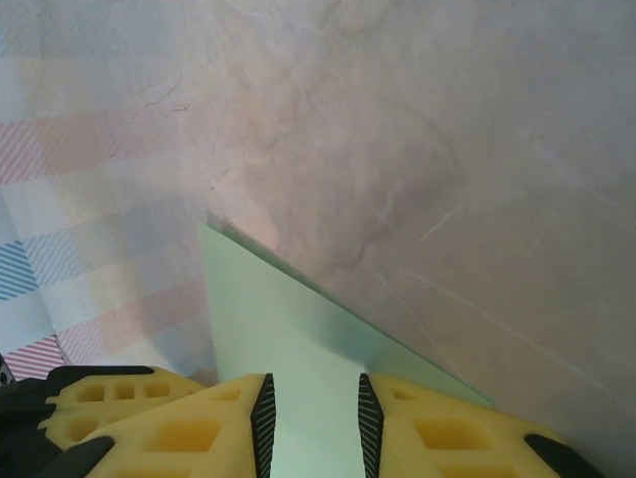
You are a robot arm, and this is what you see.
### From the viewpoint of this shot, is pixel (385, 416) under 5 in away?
Yes.

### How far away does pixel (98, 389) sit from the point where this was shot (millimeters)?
~157 mm.

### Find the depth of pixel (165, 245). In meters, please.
~0.159 m.

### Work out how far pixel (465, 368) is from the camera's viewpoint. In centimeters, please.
~7.2 cm.

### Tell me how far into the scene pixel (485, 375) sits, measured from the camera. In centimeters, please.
~6.9 cm.

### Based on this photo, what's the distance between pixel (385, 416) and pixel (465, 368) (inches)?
~0.7 in.

